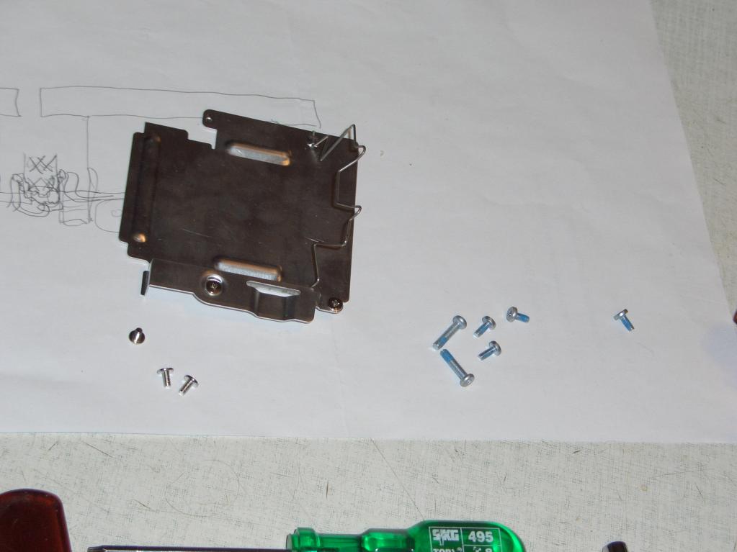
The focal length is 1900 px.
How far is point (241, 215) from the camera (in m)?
0.61
